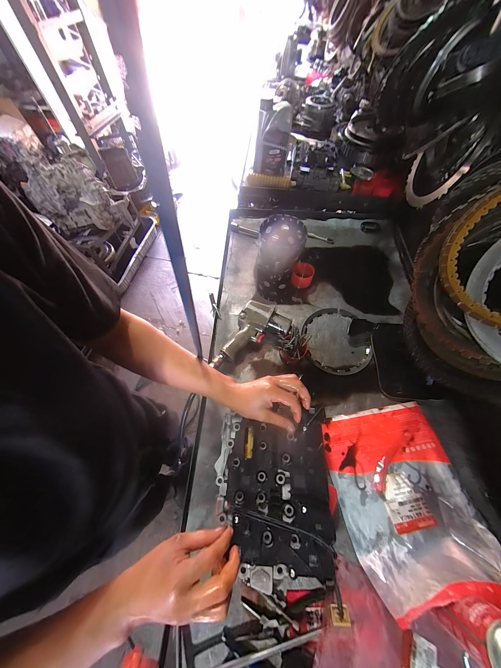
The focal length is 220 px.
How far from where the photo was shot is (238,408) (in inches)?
15.33

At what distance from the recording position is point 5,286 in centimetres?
18.4

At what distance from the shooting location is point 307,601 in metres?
0.38

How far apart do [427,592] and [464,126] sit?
2.628 feet

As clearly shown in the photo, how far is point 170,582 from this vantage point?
256mm

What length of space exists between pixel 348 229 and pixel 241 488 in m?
0.89

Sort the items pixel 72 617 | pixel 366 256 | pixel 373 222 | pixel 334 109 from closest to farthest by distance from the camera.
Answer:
1. pixel 72 617
2. pixel 373 222
3. pixel 366 256
4. pixel 334 109

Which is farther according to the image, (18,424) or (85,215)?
(85,215)

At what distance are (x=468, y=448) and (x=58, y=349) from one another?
76.1 cm

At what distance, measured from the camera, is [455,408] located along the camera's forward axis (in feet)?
1.71

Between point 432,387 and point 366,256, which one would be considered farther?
point 366,256

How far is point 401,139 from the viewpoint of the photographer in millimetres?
816

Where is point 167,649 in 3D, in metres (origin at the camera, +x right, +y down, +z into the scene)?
(-0.129, 0.492, 0.346)

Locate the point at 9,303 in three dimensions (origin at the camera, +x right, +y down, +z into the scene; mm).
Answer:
(-202, -26, 186)

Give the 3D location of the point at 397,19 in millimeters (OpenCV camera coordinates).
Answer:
(424, -905, 638)

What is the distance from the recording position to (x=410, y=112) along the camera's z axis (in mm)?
498

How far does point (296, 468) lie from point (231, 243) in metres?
0.69

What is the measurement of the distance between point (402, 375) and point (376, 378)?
59mm

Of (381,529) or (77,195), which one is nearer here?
(381,529)

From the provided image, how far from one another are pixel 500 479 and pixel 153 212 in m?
2.66

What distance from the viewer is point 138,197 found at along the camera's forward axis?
6.588 ft

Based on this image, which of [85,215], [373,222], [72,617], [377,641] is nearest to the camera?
[72,617]

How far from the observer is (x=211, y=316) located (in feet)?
5.30
